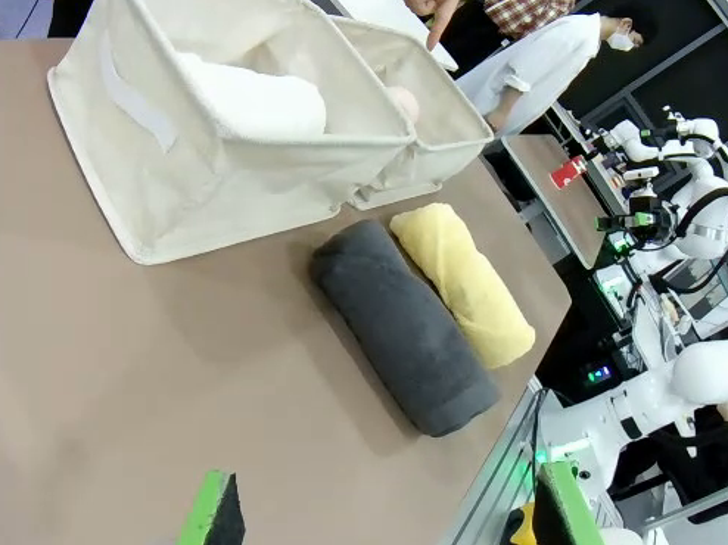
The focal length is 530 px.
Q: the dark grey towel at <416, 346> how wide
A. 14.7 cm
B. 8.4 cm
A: B
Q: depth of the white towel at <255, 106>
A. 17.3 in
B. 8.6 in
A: A
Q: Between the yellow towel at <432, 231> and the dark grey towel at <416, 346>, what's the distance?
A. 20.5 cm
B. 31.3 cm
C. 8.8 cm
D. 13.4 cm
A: A
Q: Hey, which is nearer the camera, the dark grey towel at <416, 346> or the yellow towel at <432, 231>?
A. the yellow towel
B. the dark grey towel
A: B
